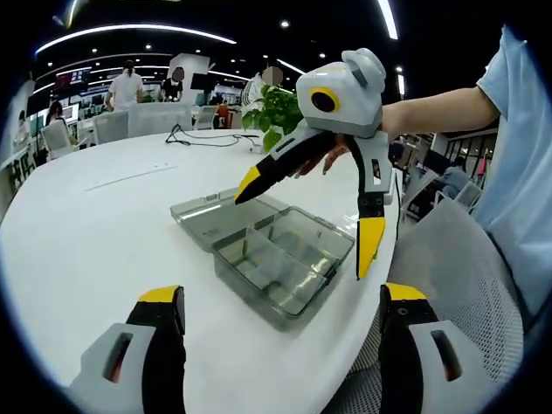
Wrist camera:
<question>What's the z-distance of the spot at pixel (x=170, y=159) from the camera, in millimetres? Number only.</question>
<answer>512</answer>
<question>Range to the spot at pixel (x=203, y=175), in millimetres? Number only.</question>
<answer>449</answer>
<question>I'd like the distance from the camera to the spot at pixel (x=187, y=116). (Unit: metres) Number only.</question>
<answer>1.008</answer>
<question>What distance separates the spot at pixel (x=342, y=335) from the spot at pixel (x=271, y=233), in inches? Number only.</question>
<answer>6.9</answer>
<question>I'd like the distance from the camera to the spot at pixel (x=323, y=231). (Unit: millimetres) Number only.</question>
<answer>271</answer>
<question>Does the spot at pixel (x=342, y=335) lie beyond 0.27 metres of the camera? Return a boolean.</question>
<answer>false</answer>
